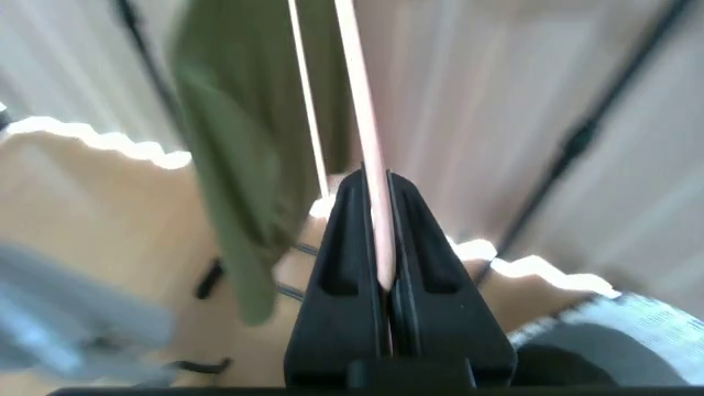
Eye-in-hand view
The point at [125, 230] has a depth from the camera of 117.3 centimetres.
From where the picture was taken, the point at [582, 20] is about 57.6 centimetres away.
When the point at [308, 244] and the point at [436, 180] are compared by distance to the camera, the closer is the point at [436, 180].
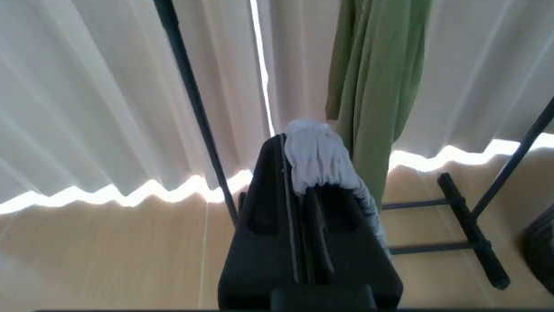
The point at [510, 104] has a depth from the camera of 86.2 centimetres.
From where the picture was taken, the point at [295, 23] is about 67.1 centimetres away.
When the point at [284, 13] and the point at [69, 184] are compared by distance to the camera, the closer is the point at [284, 13].
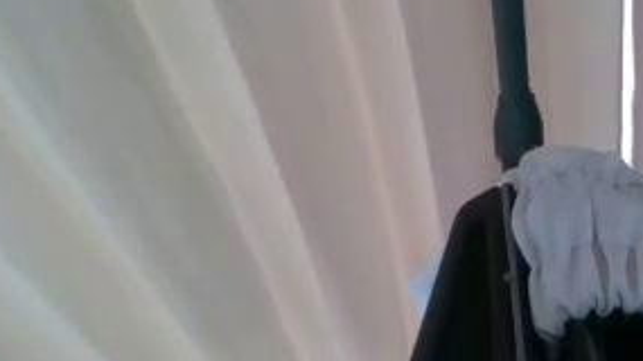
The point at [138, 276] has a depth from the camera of 91.2 centimetres.
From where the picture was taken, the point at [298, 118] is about 72.5 centimetres away.
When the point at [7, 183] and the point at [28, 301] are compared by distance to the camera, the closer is the point at [7, 183].
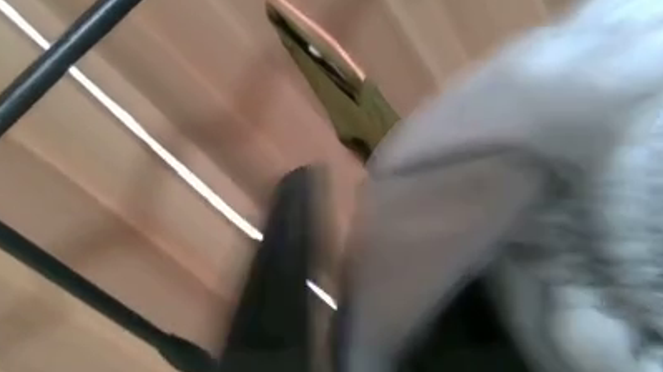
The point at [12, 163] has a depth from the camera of 58.7 centimetres.
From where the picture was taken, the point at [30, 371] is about 67.7 centimetres away.
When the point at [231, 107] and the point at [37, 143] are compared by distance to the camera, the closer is the point at [37, 143].
